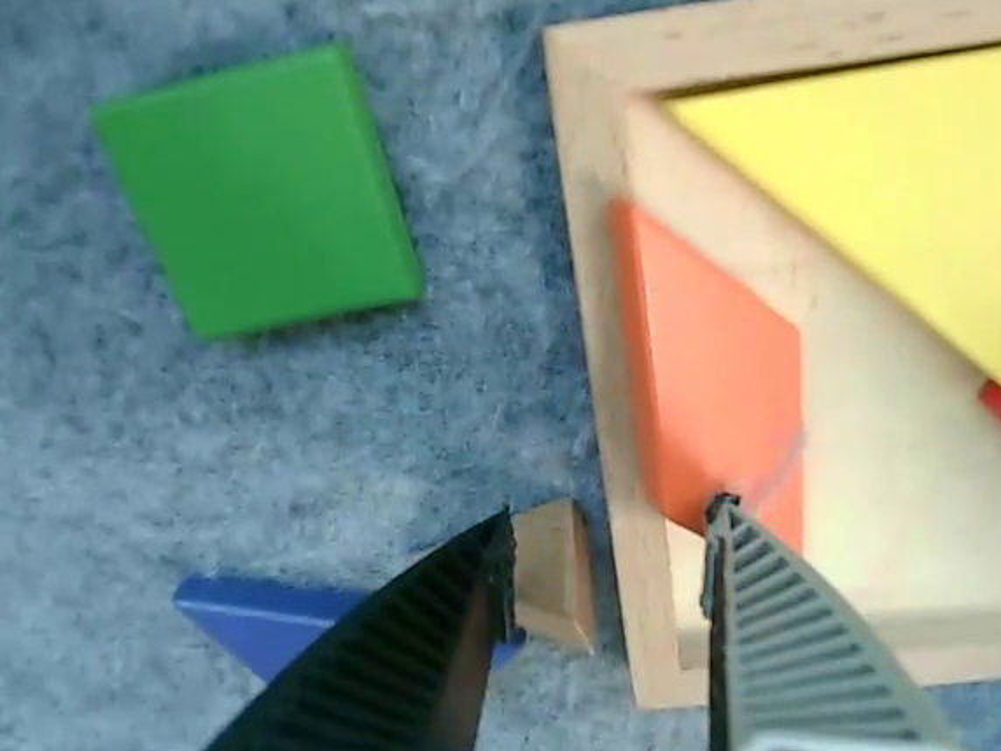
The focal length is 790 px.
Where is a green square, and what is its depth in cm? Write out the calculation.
Location: (254, 175)
Endpoints: (224, 71), (291, 323)
Apparent size = sqrt((291 - 224)**2 + (323 - 71)**2) = 261 px
Real size ~ 3.4 cm
Depth = focal length * real size / apparent size = 790 * 3.4 / 261 = 10.3 cm
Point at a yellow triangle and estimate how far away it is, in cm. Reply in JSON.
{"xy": [958, 174], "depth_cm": 10.6}
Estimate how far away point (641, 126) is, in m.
0.111
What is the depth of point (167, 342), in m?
0.130
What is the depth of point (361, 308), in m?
0.119
